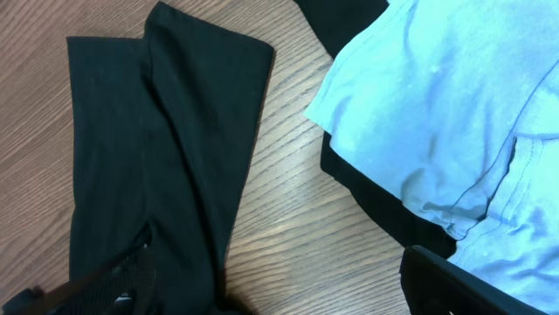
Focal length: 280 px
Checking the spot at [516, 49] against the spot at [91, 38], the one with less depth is the spot at [516, 49].
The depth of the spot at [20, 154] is 14.0 inches.
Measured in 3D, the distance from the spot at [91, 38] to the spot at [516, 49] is 15.3 inches.
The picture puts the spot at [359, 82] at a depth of 8.8 inches.
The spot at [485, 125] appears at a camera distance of 7.8 inches.
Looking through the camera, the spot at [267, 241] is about 11.1 inches away.
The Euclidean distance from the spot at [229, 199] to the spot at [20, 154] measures 11.3 inches.
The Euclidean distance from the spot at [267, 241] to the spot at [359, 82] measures 6.7 inches.
